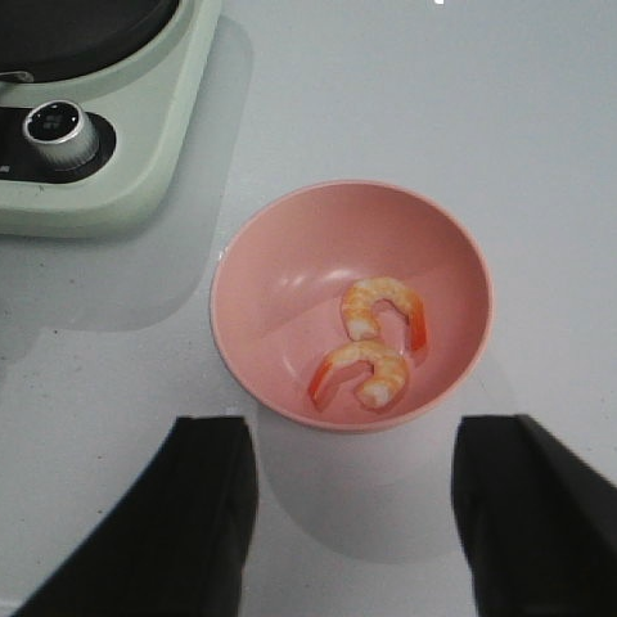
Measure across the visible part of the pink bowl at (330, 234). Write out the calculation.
True span ≈ 13.3 cm
Opposite edges: (211, 306), (491, 306)
Apparent span = 491 − 211 = 280 px
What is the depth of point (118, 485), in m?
0.321
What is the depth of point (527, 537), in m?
0.082
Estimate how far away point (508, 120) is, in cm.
43.2
